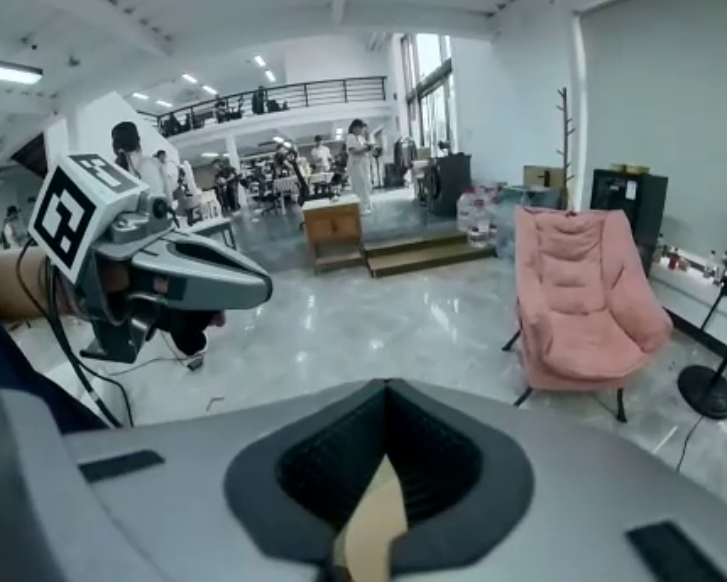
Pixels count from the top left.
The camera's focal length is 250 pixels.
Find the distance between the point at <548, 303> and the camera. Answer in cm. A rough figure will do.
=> Estimated at 110cm.
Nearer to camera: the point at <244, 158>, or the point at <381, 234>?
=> The point at <381, 234>, by the look of it.
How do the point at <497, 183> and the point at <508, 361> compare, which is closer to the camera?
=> Pretty sure it's the point at <508, 361>.
